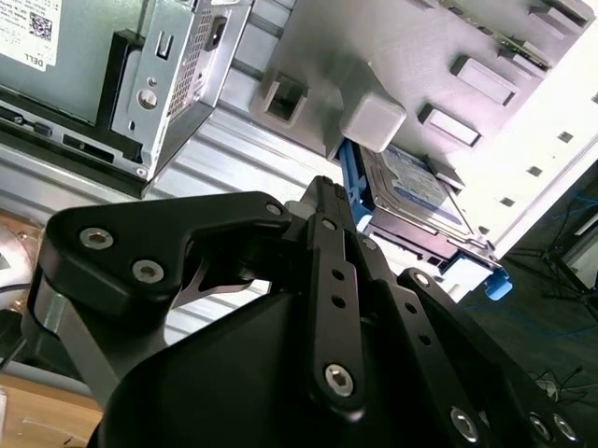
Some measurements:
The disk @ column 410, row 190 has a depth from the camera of 0.27 meters.
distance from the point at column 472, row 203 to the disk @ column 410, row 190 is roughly 0.16 meters
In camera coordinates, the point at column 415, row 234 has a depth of 0.23 meters.
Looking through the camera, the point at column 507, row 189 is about 0.38 meters away.
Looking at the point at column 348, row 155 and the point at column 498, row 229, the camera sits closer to the point at column 348, row 155.
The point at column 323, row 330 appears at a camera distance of 0.07 meters.
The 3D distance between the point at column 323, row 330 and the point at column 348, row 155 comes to 0.24 meters.
